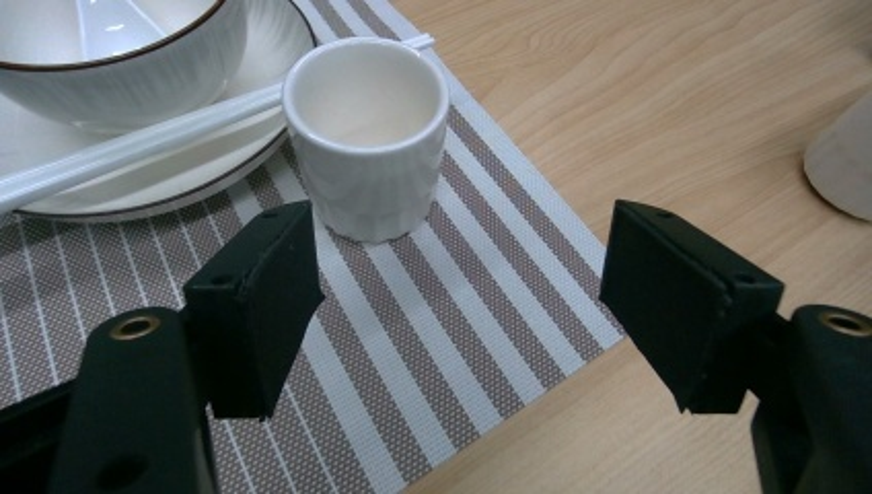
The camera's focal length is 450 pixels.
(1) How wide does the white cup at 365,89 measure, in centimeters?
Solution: 5.6 cm
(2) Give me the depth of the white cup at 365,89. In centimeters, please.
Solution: 19.8 cm
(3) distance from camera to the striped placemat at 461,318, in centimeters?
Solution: 20.2 cm
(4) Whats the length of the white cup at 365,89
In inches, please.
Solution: 3.4 in
